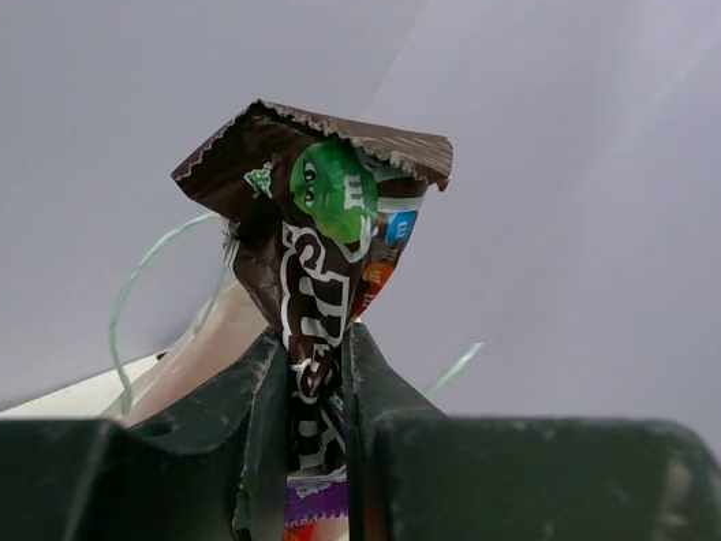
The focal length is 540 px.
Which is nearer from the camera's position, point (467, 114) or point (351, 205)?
point (351, 205)

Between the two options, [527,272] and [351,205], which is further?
[527,272]

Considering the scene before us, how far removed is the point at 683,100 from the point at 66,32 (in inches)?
19.49

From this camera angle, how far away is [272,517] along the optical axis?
0.346 feet

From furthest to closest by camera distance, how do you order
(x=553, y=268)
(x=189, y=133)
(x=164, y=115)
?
1. (x=553, y=268)
2. (x=189, y=133)
3. (x=164, y=115)

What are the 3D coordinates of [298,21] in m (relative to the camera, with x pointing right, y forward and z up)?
(-0.055, 0.466, 0.218)

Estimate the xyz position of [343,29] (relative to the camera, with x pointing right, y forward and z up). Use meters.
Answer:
(-0.017, 0.518, 0.234)

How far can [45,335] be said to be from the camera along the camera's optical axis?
18.89 inches

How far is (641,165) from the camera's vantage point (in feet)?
1.671

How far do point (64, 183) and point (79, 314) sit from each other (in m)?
0.162

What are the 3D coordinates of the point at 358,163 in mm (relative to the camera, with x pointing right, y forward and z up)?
(-1, 116, 23)

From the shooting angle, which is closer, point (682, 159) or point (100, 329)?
point (682, 159)

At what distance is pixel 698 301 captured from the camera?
50.6 centimetres

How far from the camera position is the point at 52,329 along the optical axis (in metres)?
0.483

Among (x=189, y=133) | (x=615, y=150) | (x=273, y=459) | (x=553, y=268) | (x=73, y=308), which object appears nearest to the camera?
(x=273, y=459)

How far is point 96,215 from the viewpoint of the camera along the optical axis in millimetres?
432

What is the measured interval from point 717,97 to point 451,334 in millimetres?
340

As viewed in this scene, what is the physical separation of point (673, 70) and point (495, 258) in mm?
237

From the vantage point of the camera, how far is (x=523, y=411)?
23.71 inches

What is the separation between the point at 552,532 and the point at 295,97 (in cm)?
53.8

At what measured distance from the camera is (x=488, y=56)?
558mm

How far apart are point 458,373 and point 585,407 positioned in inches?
5.49

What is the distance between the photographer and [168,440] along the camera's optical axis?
0.067 m
